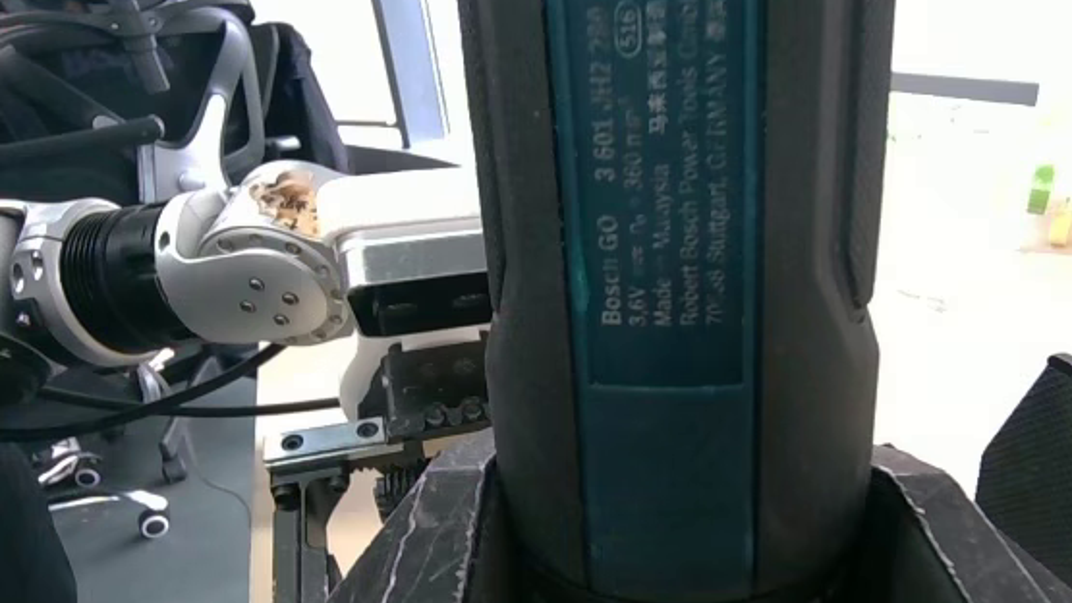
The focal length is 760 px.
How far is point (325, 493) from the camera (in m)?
0.178
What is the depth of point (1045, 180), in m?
0.497
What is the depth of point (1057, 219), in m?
0.500
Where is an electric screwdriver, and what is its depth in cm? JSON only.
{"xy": [680, 64], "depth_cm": 5.7}
